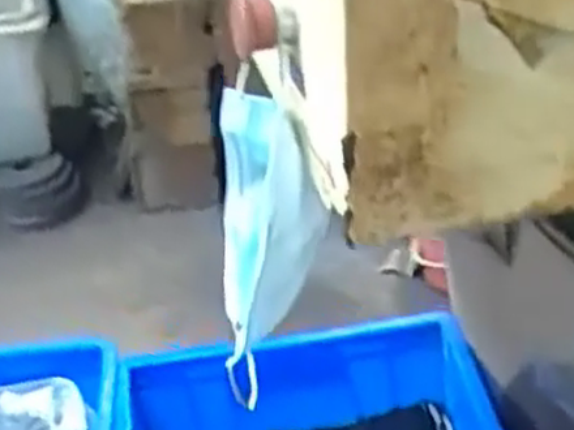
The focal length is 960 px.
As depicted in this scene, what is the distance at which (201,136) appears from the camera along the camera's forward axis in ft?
7.045

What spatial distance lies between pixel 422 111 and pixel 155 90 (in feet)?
5.798

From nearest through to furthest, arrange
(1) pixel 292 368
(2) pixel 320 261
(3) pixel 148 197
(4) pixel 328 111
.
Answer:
(4) pixel 328 111 → (1) pixel 292 368 → (2) pixel 320 261 → (3) pixel 148 197

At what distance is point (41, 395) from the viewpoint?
839mm

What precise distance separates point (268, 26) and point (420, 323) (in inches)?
15.35

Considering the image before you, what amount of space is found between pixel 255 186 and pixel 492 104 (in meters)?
0.207

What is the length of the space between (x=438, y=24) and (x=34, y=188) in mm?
1993

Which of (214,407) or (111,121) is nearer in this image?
(214,407)

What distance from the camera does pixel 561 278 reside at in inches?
25.37

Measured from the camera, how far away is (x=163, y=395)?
2.927ft

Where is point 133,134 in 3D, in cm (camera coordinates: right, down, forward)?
(-36.2, -19.0, 226.3)

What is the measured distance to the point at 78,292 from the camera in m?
2.181

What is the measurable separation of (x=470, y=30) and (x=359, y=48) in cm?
5.2

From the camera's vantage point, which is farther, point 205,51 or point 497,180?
point 205,51

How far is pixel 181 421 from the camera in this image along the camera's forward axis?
0.914 meters

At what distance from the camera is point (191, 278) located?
2.135m

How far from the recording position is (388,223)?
492 mm

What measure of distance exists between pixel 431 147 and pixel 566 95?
69mm

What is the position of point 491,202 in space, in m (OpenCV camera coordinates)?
(0.105, -0.006, 0.495)

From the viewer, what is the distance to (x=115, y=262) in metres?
2.206

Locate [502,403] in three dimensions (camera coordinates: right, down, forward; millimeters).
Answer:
(172, 150, 769)

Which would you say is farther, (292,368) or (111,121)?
(111,121)

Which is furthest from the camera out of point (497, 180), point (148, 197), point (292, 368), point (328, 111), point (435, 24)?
point (148, 197)
